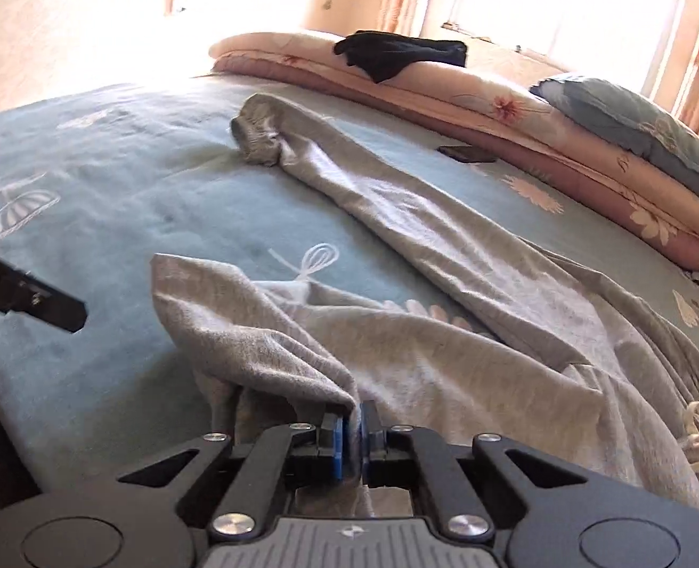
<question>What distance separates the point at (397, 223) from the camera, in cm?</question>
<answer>Roughly 44.6 centimetres</answer>
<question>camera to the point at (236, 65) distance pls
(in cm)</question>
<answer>Roughly 119.8 centimetres</answer>
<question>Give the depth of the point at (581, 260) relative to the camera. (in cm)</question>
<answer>Roughly 55.5 centimetres</answer>
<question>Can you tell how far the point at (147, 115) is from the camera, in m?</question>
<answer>Roughly 0.659 metres</answer>
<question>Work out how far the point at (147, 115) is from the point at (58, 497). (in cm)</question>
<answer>Roughly 79.2 centimetres</answer>
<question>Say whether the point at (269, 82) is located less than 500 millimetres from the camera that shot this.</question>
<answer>No</answer>
